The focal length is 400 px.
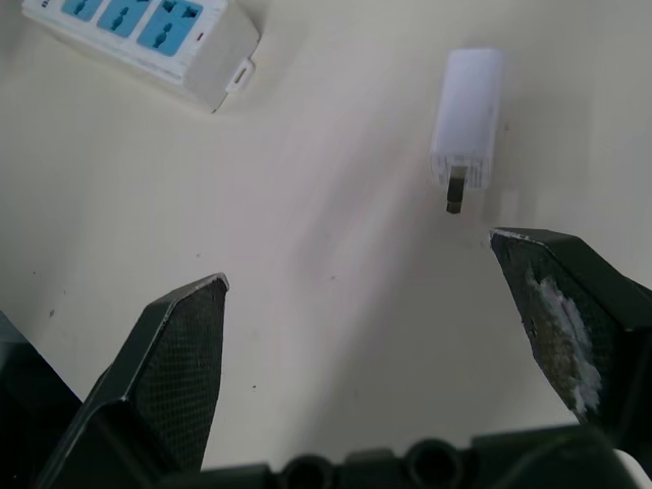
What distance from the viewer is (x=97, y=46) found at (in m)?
0.238

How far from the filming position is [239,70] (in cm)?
23.2

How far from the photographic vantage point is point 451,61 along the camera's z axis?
0.176 m

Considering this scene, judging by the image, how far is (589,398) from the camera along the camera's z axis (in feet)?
0.220

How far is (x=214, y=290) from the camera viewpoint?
9.7 centimetres

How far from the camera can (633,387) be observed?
6.3 cm

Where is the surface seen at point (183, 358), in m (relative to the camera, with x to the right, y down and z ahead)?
(-0.026, 0.022, 0.075)

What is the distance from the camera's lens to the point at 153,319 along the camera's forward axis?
0.073m

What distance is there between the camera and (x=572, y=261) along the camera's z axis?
0.233 ft

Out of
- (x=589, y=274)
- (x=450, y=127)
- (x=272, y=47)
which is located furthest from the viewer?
(x=272, y=47)

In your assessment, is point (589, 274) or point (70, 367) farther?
point (70, 367)

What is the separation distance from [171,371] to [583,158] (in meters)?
0.180

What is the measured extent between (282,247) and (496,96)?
4.66 inches

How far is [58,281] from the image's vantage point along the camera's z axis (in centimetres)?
25.5

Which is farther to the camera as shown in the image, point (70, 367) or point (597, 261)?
point (70, 367)

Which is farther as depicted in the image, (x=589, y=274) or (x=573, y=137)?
(x=573, y=137)

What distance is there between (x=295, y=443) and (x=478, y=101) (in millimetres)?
169

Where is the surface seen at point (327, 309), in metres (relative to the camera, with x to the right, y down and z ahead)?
(0.003, 0.031, 0.191)

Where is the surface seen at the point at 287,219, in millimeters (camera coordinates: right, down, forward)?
(-17, -12, 207)

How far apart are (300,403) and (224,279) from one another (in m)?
0.105

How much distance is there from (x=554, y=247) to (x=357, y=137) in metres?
0.138

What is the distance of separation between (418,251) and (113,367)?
0.457 ft

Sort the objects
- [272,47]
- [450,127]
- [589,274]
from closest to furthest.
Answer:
[589,274], [450,127], [272,47]
